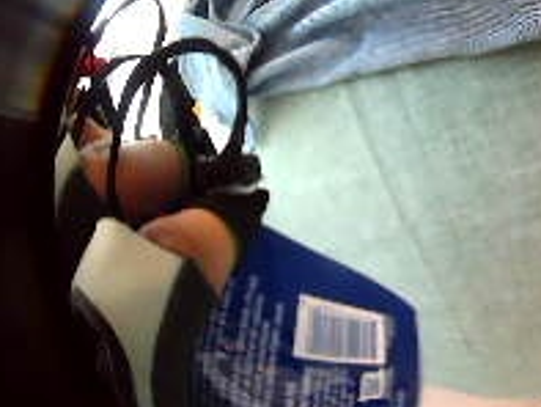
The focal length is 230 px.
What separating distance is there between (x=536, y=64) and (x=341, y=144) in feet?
0.369

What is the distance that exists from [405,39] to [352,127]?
5.9 centimetres

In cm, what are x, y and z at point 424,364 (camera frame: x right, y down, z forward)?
(9.9, 14.2, 13.0)

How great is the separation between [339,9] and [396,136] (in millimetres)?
69

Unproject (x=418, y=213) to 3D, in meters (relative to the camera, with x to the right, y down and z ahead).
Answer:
(0.072, 0.006, 0.095)

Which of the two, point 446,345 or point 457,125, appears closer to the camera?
point 457,125

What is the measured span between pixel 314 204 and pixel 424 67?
12.4 centimetres

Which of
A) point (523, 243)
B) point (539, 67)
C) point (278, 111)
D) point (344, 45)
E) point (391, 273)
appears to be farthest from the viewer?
point (278, 111)

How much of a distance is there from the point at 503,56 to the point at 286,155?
16.6 centimetres

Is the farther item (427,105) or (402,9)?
(427,105)

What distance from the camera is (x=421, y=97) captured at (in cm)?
7.6

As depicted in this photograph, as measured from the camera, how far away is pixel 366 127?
0.109 metres

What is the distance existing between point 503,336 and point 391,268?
8.6 centimetres

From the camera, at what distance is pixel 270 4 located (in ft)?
0.396

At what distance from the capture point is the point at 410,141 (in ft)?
0.287

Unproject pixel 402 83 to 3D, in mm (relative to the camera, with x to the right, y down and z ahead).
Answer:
(56, -57, 83)

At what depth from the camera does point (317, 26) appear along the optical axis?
9.5 centimetres

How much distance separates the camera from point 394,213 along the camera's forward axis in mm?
109

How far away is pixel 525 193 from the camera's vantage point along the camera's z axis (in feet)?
0.146

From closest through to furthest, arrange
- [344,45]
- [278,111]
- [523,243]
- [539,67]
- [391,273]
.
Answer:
1. [539,67]
2. [523,243]
3. [344,45]
4. [391,273]
5. [278,111]

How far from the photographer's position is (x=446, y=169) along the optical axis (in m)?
0.075

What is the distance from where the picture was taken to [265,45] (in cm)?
13.8

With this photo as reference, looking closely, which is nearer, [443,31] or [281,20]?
[443,31]
